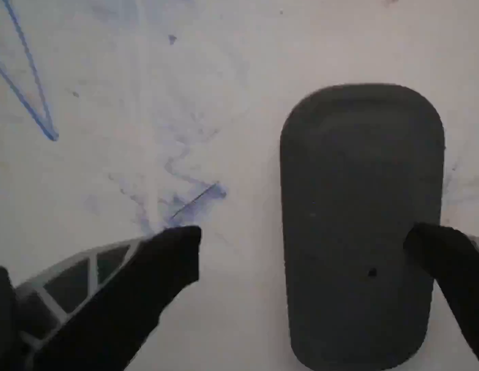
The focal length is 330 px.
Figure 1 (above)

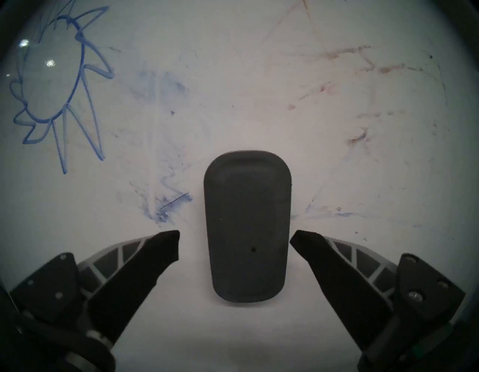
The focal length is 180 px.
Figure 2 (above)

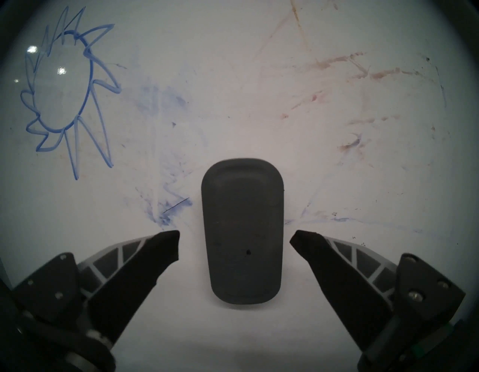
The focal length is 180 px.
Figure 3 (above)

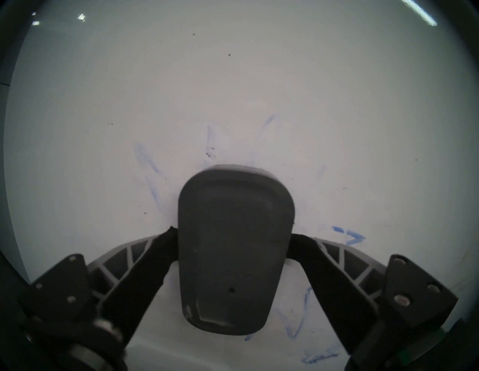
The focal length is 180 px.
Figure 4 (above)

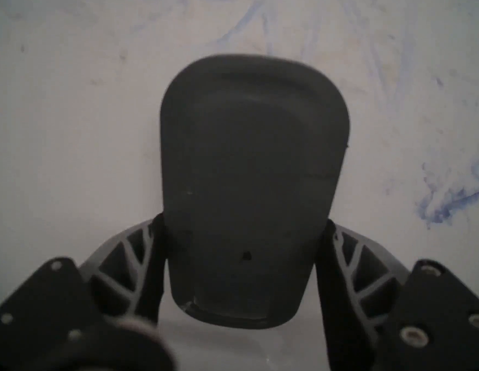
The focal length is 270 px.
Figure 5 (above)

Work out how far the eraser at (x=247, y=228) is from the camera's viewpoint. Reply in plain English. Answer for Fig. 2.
125mm, roughly.

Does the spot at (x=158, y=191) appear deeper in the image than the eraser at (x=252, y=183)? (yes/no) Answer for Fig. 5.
Yes

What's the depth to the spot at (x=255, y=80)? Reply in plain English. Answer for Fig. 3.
Looks like 130mm.

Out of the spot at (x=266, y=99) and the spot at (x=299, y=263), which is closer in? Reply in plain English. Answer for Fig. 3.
It's the spot at (x=266, y=99).

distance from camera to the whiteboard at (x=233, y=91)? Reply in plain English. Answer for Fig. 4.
That's 90mm.

